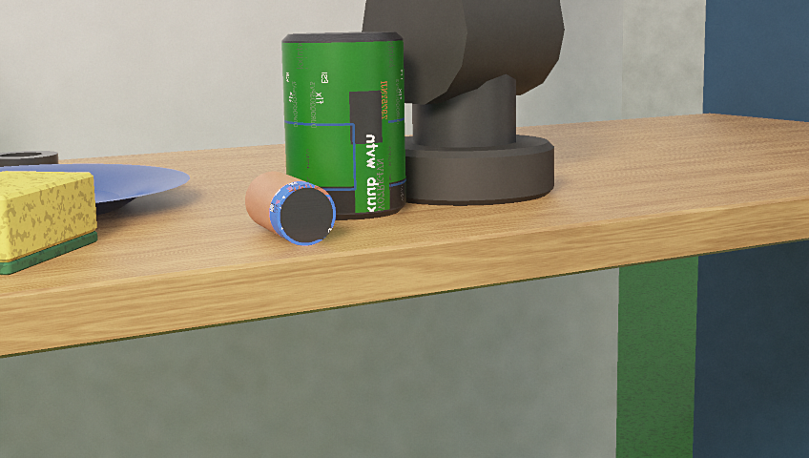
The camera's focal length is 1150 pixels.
### I wonder if the spot at 516,75 is further away from the camera than the battery located at 290,208. Answer in JSON.
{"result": true}

### What distance is the can located at 346,118 from the camera at (inches)? Answer in JSON.
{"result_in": 26.4}

### Under 50 in from the camera, the sponge located at 44,217? Answer in JSON.
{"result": true}

### Please tell me the depth of the spot at 165,238 as seen from the camera. I need it in inches. Answer in JSON.
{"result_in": 25.2}

### What's the camera depth reading for the spot at 375,94 (inches)? Answer in JSON.
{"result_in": 26.5}

### Give the range difference of the spot at 251,427 relative to the spot at 488,280. I need it in inches. Answer in JSON.
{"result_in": 28.2}

### If you measured from the camera, would the spot at 388,60 or the spot at 488,354 be closer? Answer in JSON.
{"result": "spot at 388,60"}

